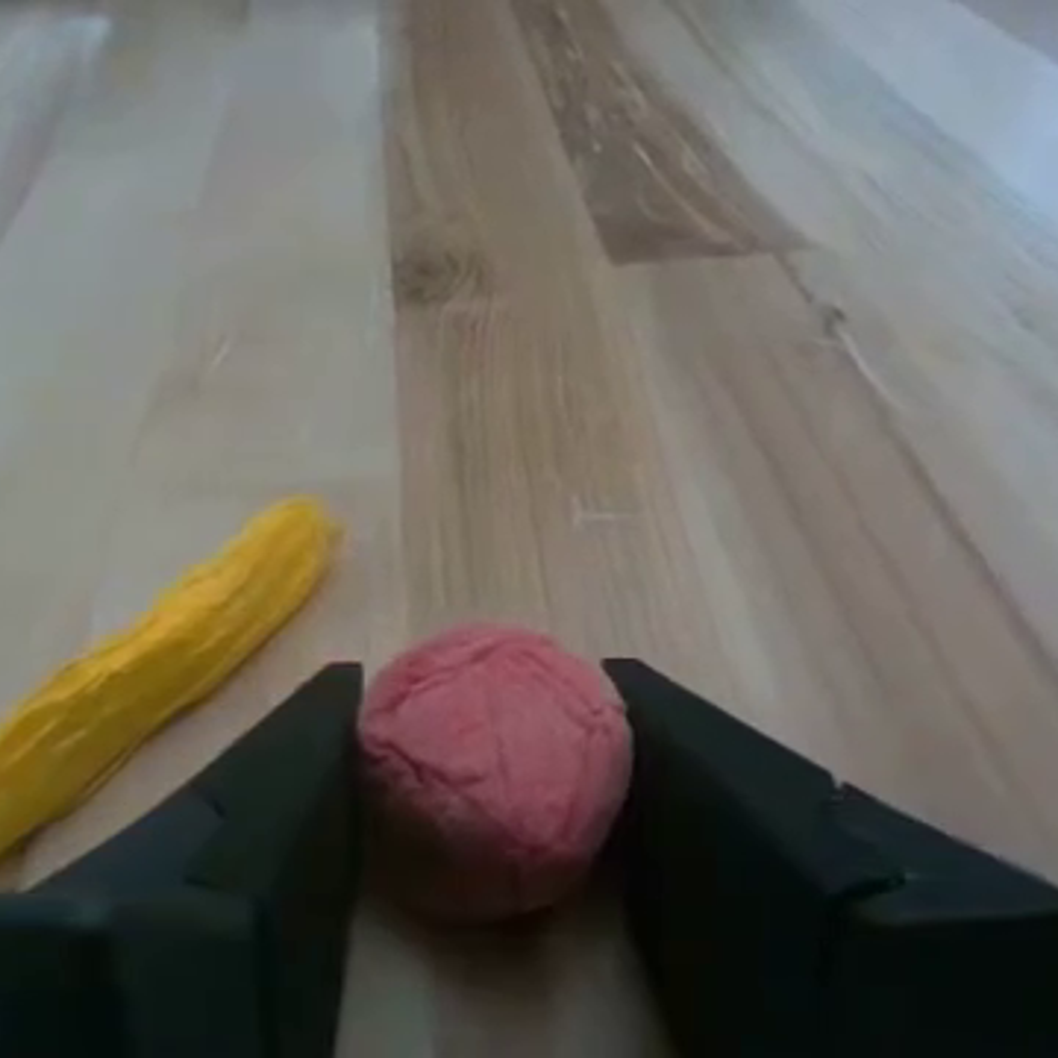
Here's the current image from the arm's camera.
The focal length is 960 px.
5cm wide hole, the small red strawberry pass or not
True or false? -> true
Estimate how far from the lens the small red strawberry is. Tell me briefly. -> Looks like 8.6cm.
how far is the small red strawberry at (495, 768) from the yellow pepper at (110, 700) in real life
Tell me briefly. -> About 4.4cm.
